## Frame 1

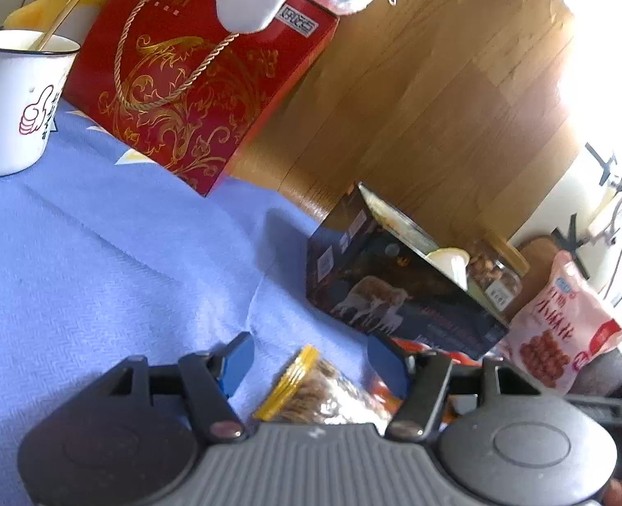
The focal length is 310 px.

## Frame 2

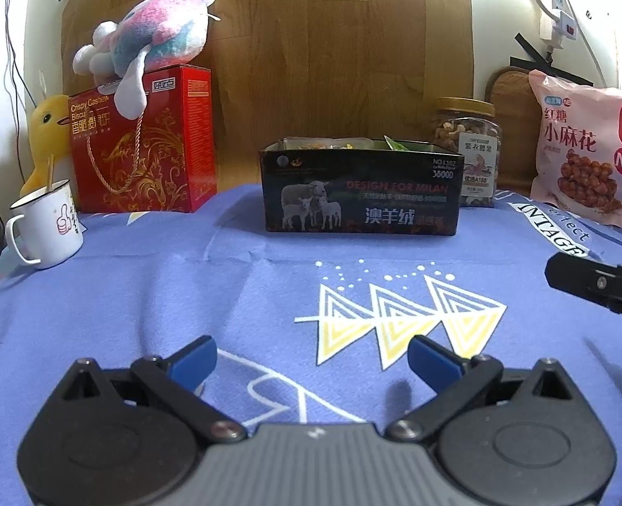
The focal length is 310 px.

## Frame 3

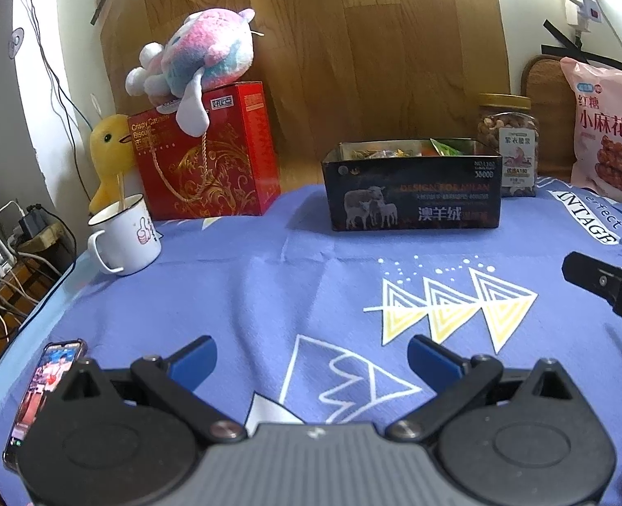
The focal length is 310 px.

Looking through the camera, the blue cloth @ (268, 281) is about 11 inches away.
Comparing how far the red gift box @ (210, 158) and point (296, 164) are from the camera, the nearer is the red gift box @ (210, 158).
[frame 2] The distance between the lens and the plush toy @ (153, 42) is 11 inches.
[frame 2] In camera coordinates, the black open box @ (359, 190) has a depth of 11 inches.
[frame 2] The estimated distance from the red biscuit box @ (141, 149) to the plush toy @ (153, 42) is 6 inches.
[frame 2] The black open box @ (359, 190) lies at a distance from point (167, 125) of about 10 inches.
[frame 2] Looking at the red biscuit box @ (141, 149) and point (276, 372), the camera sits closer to point (276, 372).
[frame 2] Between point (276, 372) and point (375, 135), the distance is 16 inches.
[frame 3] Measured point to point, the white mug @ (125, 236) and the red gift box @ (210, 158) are 7 inches apart.
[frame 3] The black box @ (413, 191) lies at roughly 12 inches from the camera.
